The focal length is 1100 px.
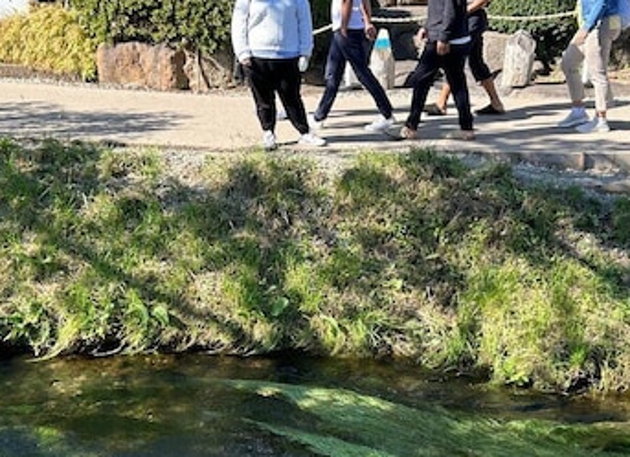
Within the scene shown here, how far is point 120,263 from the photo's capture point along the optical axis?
24.9 feet

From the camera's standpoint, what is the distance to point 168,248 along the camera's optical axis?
25.1 ft

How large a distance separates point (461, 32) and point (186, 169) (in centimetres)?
236

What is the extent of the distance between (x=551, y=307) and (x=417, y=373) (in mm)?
944

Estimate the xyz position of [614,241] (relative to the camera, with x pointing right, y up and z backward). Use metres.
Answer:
(1.96, -0.08, -7.29)

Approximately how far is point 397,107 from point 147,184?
3356mm

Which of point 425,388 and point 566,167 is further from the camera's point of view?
point 566,167

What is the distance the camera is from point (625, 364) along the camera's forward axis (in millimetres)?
6778

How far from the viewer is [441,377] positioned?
6988 mm

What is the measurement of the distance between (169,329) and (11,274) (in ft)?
3.92

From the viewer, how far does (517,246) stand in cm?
739

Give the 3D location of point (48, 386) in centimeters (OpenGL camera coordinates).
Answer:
(-166, -99, -682)

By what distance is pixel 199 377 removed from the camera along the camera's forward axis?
693 centimetres

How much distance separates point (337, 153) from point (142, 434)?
119 inches

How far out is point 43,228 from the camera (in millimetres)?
7810

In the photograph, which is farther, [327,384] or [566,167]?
[566,167]

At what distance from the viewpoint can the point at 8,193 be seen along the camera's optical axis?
8020mm

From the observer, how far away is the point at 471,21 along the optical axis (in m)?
8.81

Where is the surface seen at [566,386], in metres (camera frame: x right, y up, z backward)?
(1.54, -0.97, -6.81)

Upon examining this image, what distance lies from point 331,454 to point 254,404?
894 millimetres
